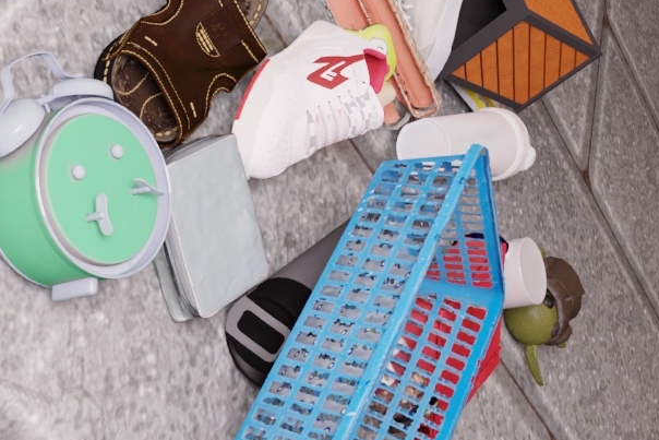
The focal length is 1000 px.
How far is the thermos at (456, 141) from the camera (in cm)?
123.1
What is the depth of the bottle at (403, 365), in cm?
95.6
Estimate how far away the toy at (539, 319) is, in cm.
133.2
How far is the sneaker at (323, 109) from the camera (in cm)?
92.2
